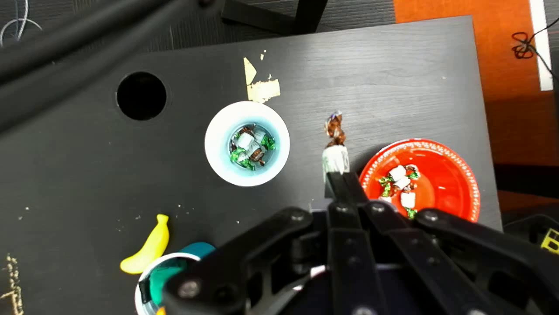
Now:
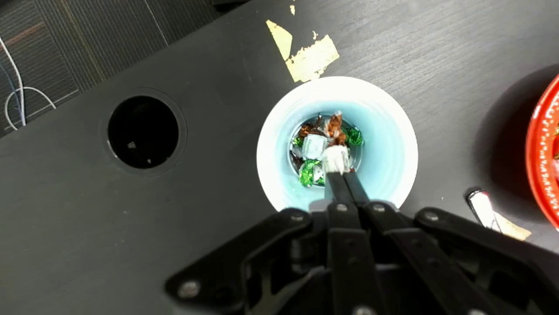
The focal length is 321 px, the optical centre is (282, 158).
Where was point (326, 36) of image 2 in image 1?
[276, 79]
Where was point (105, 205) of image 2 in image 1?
[97, 134]
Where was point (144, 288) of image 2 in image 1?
[103, 197]
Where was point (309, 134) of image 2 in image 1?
[244, 132]
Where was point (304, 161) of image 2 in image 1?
[236, 147]
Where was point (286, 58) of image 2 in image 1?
[248, 84]
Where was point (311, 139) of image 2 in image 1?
[244, 135]
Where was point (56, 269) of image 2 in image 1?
[44, 165]
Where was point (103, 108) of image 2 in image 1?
[120, 72]
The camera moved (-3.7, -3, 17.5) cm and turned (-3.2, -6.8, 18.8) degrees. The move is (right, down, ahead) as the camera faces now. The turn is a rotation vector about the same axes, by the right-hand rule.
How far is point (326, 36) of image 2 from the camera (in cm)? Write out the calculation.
Same point in image 1: (276, 79)
Lens distortion: small
Corrected for the turn = (276, 79) rotated by (3.2, 6.8, -18.8) degrees = (285, 60)
Shift in x = 285 - 326 = -41 px
Pixels from centre = 285 - 282 = 3 px
Depth = (focal length * move right - pixels from centre * move ahead) / shift = (321 * (-3.7) - 3 * 17.5) / (-41) = (-1187.7 - 52.5) / (-41) = -1240.2 / (-41) = 30.2 cm
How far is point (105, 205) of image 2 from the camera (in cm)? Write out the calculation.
Same point in image 1: (97, 134)
Lens distortion: small
Corrected for the turn = (97, 134) rotated by (3.2, 6.8, -18.8) degrees = (143, 170)
Shift in x = 143 - 105 = 38 px
Pixels from centre = 143 - 282 = -139 px
Depth = (focal length * move right - pixels from centre * move ahead) / shift = (321 * (-3.7) - (-139) * 17.5) / 38 = (-1187.7 - (-2432.5)) / 38 = 1244.8 / 38 = 32.8 cm
